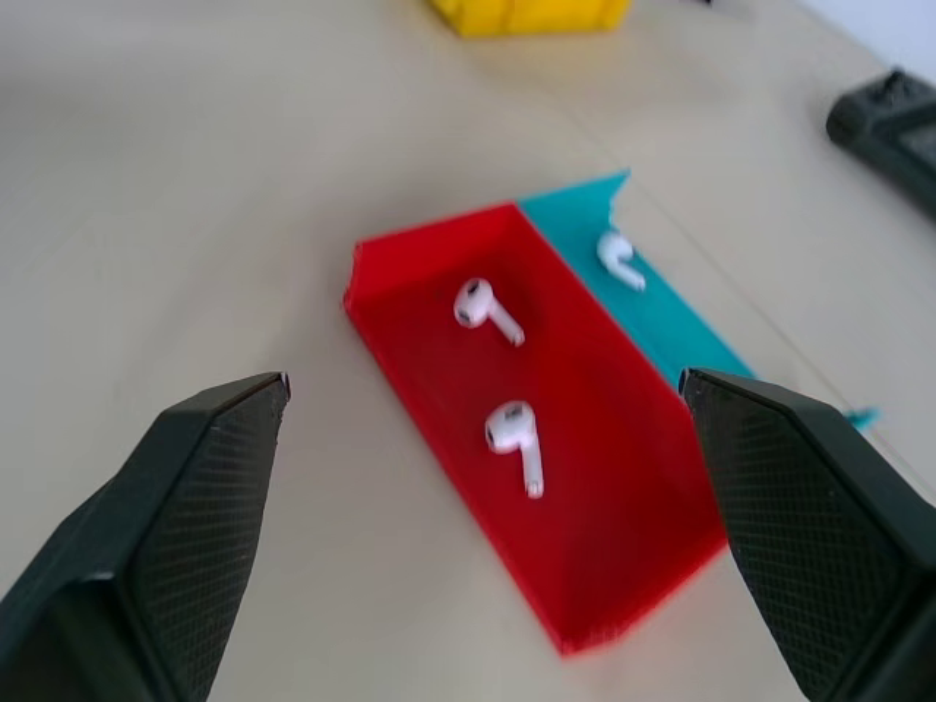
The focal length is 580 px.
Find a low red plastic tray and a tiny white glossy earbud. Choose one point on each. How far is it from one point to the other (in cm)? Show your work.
Low red plastic tray: at (600, 395), depth ~ 23.6 cm
Tiny white glossy earbud: at (616, 249), depth ~ 27.9 cm
Gap in the image plane ~ 7.0 cm
Depth gap = 27.9 - 23.6 = 4.3 cm
Distance = sqrt(gap in the image plane**2 + depth gap**2) = sqrt(7.0**2 + 4.3**2) = 8.2 cm
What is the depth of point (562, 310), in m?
0.24
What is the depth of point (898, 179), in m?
0.40
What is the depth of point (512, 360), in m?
0.24
